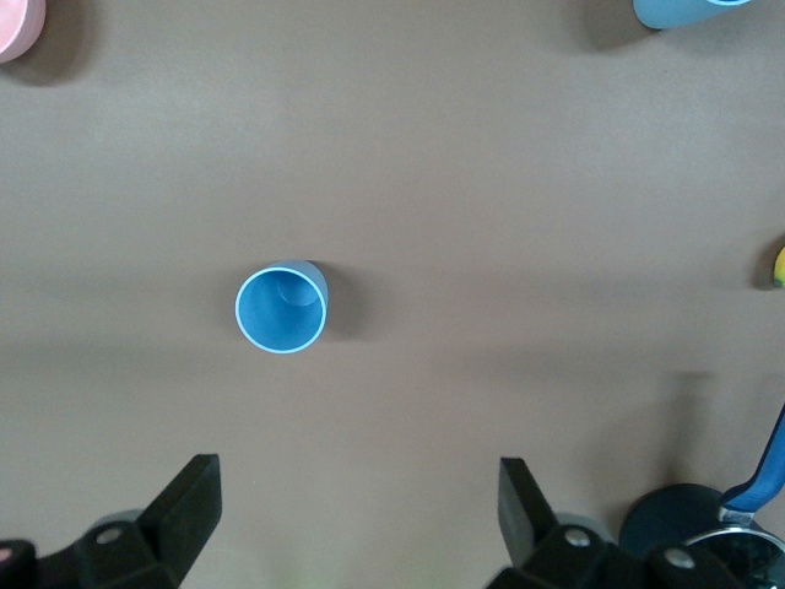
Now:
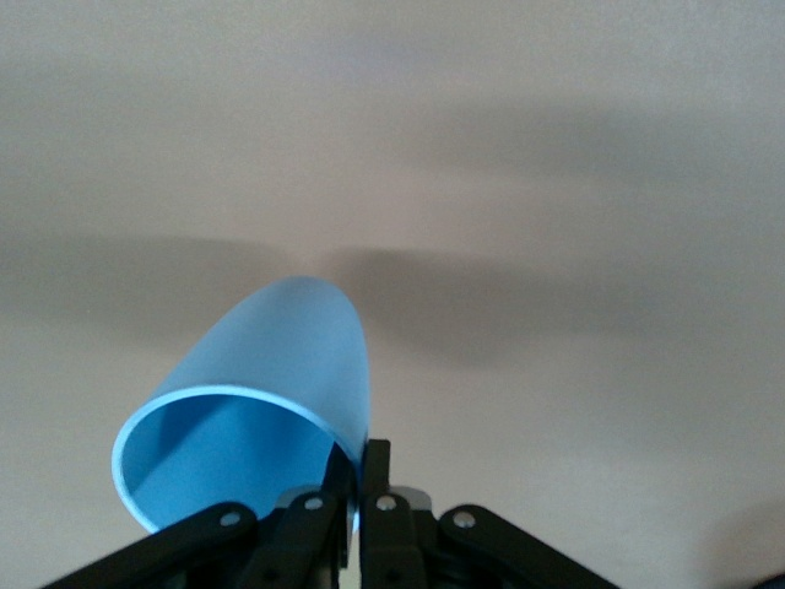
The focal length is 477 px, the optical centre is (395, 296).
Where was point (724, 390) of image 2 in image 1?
[544, 325]
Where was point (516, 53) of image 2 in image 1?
[365, 122]
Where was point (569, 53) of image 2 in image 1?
[392, 120]
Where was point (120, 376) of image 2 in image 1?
[147, 332]
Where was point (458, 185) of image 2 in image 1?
[345, 194]
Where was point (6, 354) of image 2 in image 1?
[79, 318]
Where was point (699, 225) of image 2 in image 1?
[490, 209]
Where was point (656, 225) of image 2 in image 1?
[464, 210]
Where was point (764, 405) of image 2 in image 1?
[576, 336]
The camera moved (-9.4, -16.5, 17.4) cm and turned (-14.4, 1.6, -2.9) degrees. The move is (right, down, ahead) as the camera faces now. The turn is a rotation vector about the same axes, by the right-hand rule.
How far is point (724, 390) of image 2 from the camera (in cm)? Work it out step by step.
Same point in image 1: (544, 325)
Lens distortion: small
Corrected for the turn = (544, 325) rotated by (14.4, -1.6, 2.9) degrees = (533, 212)
Disparity in x = 533 - 724 = -191 px
Pixels from centre = 533 - 395 = 138 px
Depth = (focal length * move right - pixels from centre * move ahead) / disparity = (477 * (-9.4) - 138 * 17.4) / (-191) = (-4483.8 - 2401.2) / (-191) = -6885 / (-191) = 36.0 cm
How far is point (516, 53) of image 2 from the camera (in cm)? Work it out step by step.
Same point in image 1: (365, 122)
Lens distortion: small
Corrected for the turn = (365, 122) rotated by (14.4, -1.6, 2.9) degrees = (360, -34)
Disparity in x = 360 - 516 = -156 px
Pixels from centre = 360 - 395 = -35 px
Depth = (focal length * move right - pixels from centre * move ahead) / disparity = (477 * (-9.4) - (-35) * 17.4) / (-156) = (-4483.8 - (-609)) / (-156) = -3874.8 / (-156) = 24.8 cm
